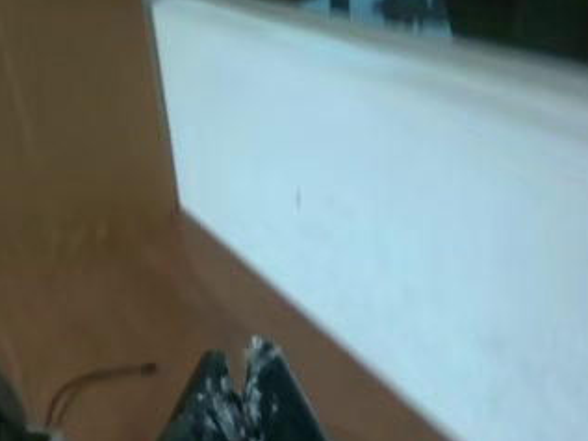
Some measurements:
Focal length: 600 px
I'd like the distance from the camera to the surface at (210, 188). Reply in plain English.
Answer: Seen from the camera, the surface at (210, 188) lies at a depth of 0.924m.
I'd like the distance from the camera to the surface at (527, 43). Reply in plain English.
Answer: The surface at (527, 43) appears at a camera distance of 0.499m.
Tell me the distance from the viewpoint to the surface at (145, 377). Reply in plain English.
Answer: The surface at (145, 377) lies at roughly 0.716m from the camera.
Between the surface at (340, 165) and the surface at (251, 275), how much farther out is the latter? Reply in plain English.
Answer: From the camera, the surface at (251, 275) is more distant than the surface at (340, 165) by 0.251m.
How far is the surface at (84, 93) from me, looking through this camera? Reply in plain English.
Answer: The picture puts the surface at (84, 93) at a depth of 0.887m.
Camera-to-surface at (499, 206) range? Reply in plain English.
Answer: The scene depth at the surface at (499, 206) is 0.482m.
